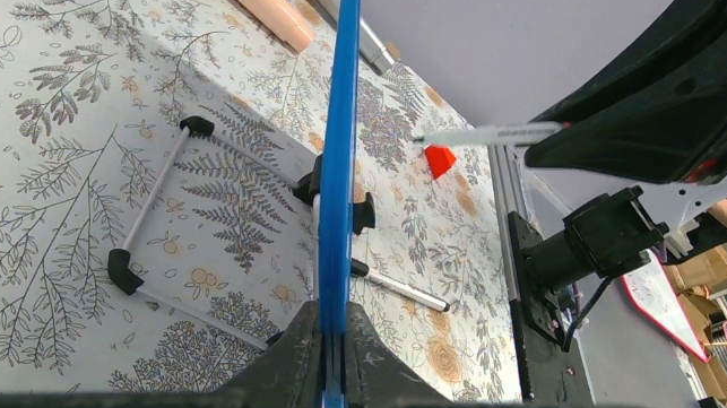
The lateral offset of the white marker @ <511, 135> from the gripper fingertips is 9 centimeters right.
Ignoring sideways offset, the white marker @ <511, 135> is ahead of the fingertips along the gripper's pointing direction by 13 centimeters.
